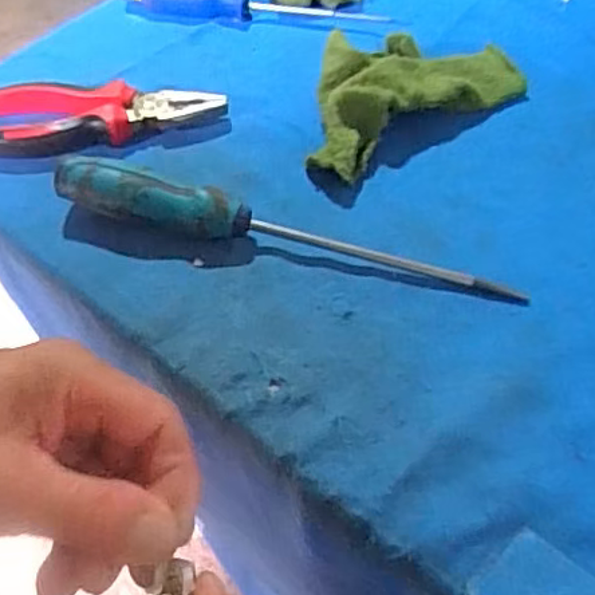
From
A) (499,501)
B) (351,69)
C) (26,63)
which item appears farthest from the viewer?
(26,63)

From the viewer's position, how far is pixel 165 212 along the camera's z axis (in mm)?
397

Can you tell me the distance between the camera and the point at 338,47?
45.9 centimetres

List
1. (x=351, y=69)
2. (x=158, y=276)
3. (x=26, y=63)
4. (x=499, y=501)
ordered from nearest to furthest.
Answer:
1. (x=499, y=501)
2. (x=158, y=276)
3. (x=351, y=69)
4. (x=26, y=63)

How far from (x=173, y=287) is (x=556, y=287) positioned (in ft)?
0.639

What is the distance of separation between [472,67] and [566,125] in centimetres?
6.6

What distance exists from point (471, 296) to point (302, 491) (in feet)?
0.429

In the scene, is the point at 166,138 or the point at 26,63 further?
the point at 26,63

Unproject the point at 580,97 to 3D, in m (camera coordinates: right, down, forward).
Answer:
(0.173, -0.123, 0.479)

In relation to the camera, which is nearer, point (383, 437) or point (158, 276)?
point (383, 437)

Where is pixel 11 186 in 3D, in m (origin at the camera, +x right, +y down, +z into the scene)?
(-0.169, -0.065, 0.435)

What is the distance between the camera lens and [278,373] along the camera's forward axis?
1.169 feet

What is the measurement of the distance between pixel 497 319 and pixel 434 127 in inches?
5.46

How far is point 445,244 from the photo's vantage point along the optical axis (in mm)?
410

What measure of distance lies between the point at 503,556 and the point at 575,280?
15.4 centimetres

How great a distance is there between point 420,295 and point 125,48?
28.5 centimetres

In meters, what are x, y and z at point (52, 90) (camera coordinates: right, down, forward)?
(-0.154, -0.130, 0.464)

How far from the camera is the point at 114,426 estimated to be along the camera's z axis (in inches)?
10.69

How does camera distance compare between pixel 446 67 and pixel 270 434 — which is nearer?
pixel 270 434

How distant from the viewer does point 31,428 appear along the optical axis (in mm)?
257

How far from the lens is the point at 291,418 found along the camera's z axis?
34.3 centimetres

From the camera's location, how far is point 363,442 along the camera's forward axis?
0.335 meters

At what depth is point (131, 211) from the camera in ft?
1.296
